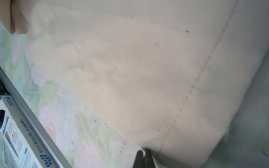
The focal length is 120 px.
Operator: If you stretched a string from the surface at <76, 6> straight to the beige shorts at <135, 48>, how long would it be?
Robot: 87 millimetres
Operator: What depth would a depth sensor at the camera report for the beige shorts at <135, 48>?
Robot: 92 millimetres
Operator: the surface at <76, 6> vs the surface at <36, 117>, which is further away
Robot: the surface at <36, 117>
Operator: I'd like the distance from the camera to the surface at <73, 68>.
Robot: 145 millimetres
Operator: checking depth order, the surface at <41, 91> or the surface at <219, 95> nearer the camera?
Robot: the surface at <219, 95>
Operator: Need depth of the surface at <188, 61> from the camera.
Robot: 75 millimetres
